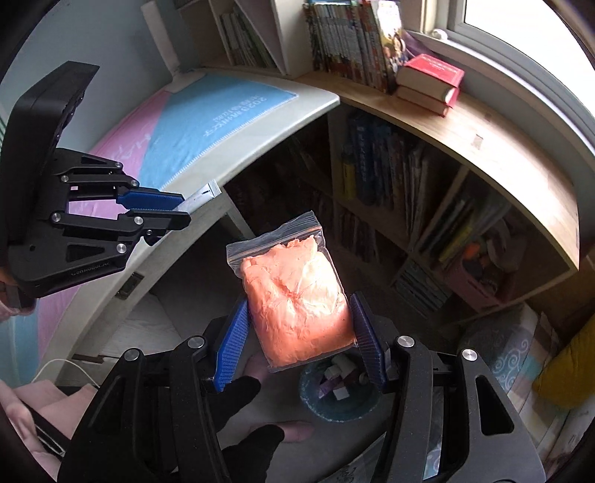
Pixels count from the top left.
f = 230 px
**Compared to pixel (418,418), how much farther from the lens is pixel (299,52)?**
About 0.333 meters.

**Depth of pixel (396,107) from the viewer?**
About 0.332 meters.

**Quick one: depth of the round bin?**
About 0.657 meters.

